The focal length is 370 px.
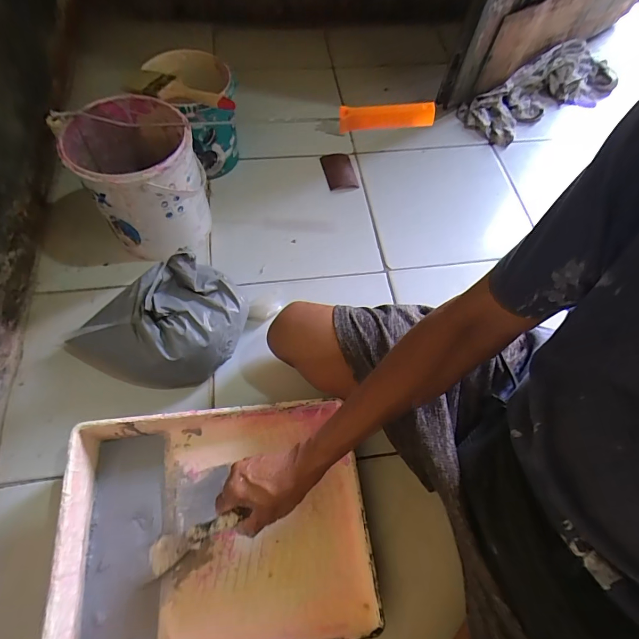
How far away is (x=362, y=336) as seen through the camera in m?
0.480

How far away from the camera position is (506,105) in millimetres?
955

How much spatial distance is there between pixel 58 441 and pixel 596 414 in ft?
2.137

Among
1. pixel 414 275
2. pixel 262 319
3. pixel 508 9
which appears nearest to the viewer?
pixel 262 319

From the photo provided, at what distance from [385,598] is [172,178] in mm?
663

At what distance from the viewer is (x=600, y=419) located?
0.281 meters

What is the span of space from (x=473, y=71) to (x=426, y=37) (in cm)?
27.9

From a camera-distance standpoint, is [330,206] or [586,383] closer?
[586,383]

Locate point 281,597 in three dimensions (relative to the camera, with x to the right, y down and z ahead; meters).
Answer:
(-0.046, 0.336, 0.442)

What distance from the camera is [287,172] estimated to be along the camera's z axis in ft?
2.869

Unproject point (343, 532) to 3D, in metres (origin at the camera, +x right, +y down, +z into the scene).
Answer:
(0.032, 0.279, 0.480)

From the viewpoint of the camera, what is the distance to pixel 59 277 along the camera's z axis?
0.660 m

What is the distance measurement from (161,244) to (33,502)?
1.375 ft

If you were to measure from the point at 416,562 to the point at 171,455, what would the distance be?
0.369 meters

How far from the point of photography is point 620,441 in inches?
10.60

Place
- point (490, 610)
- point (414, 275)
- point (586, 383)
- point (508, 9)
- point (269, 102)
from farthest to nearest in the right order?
point (269, 102), point (508, 9), point (414, 275), point (490, 610), point (586, 383)

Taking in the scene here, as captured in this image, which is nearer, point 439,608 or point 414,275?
point 439,608

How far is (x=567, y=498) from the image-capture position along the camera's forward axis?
0.295 metres

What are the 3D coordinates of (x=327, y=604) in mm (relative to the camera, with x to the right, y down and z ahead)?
(9, 343, 440)

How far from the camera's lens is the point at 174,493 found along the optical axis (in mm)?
491

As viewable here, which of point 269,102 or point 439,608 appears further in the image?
point 269,102

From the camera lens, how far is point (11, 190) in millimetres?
639

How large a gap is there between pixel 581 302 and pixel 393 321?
0.238 meters
